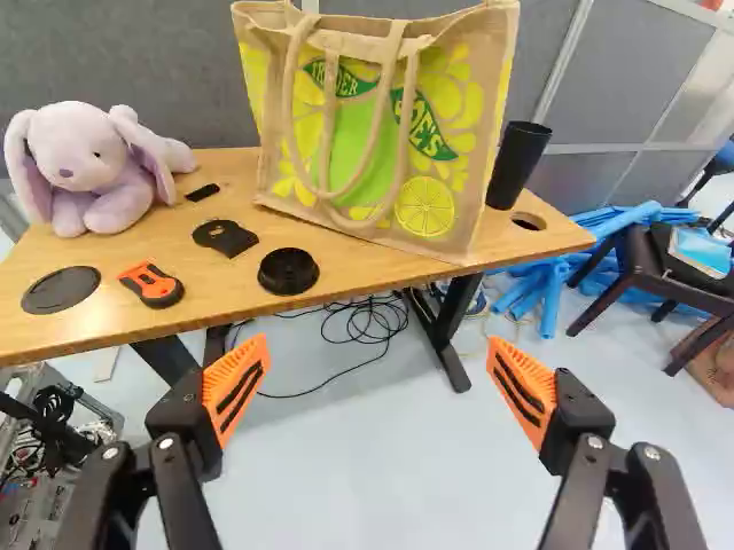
> Please report the distance between the lens and the tan tote bag located at (450, 196). Answer in a sentence.
The scene depth at the tan tote bag located at (450, 196) is 0.430 metres.
> depth of the spot at pixel (405, 462)
Answer in a sentence.
The spot at pixel (405, 462) appears at a camera distance of 0.873 metres.
> For the log: distance between the spot at pixel (291, 379) and the tan tote bag located at (450, 196)? Answer in a sentence.
The tan tote bag located at (450, 196) lies at a distance from the spot at pixel (291, 379) of about 0.892 metres.
> distance camera the spot at pixel (267, 112)
Answer in a sentence.
The camera sees the spot at pixel (267, 112) at a depth of 0.495 metres.
